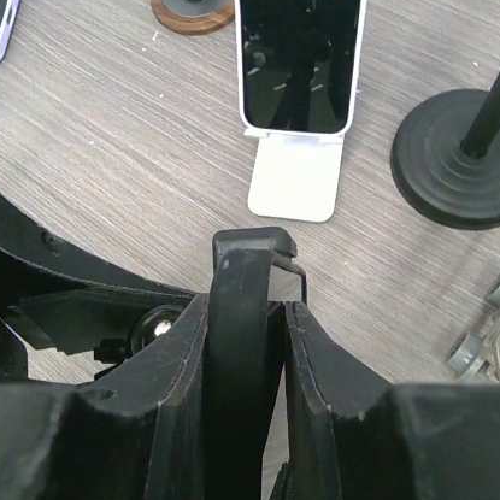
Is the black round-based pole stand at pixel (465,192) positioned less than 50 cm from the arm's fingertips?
yes
